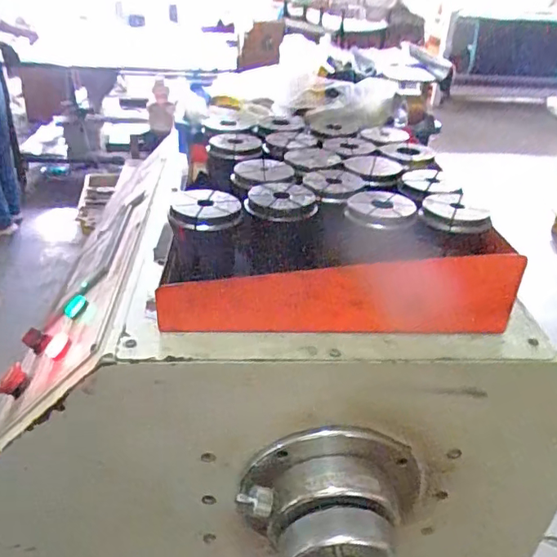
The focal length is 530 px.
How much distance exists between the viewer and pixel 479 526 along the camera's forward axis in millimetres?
634

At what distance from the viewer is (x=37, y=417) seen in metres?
0.503

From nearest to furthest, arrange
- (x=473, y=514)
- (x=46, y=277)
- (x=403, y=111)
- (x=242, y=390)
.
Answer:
(x=242, y=390) → (x=473, y=514) → (x=403, y=111) → (x=46, y=277)

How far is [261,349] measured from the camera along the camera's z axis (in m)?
0.489

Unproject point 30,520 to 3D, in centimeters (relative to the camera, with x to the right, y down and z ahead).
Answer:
(-27.5, 26.9, 58.7)

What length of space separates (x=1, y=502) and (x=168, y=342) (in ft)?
0.895

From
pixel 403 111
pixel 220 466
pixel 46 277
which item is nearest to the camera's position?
pixel 220 466

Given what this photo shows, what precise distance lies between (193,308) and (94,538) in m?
0.323

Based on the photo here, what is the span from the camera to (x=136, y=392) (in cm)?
49.5

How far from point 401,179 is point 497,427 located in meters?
0.287

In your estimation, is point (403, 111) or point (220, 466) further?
point (403, 111)

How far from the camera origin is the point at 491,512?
622mm

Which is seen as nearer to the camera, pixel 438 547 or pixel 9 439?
pixel 9 439

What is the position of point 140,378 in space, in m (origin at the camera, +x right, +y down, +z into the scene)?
(-0.126, 0.092, 0.483)

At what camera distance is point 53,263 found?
8.724 ft

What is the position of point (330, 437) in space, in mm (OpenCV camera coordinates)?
(52, 158, 527)

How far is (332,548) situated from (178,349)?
0.227 metres

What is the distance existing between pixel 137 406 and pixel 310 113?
559 millimetres

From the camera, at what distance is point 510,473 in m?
0.584

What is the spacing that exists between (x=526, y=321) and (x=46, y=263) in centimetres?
259.5

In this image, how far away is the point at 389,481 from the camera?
1.839 ft

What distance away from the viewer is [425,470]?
0.562 m

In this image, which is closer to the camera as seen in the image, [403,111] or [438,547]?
[438,547]
